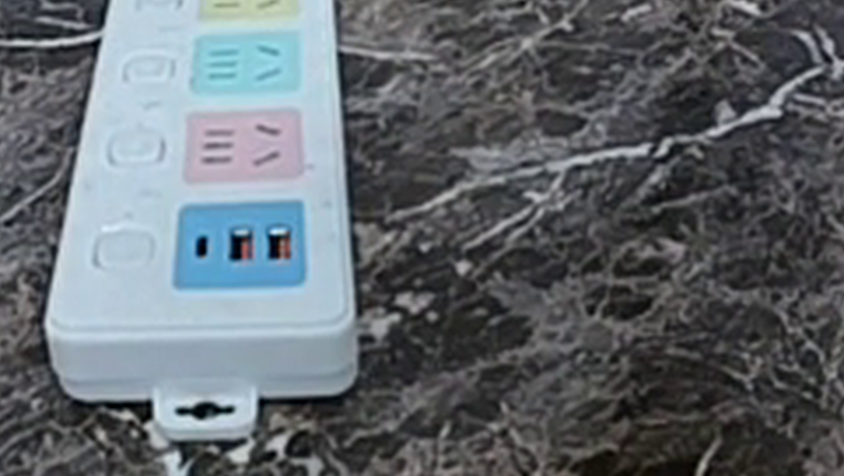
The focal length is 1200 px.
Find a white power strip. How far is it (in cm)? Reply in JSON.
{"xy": [197, 302], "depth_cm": 29.7}
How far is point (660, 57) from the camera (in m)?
0.433
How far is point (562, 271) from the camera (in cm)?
34.6
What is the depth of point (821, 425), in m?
0.294
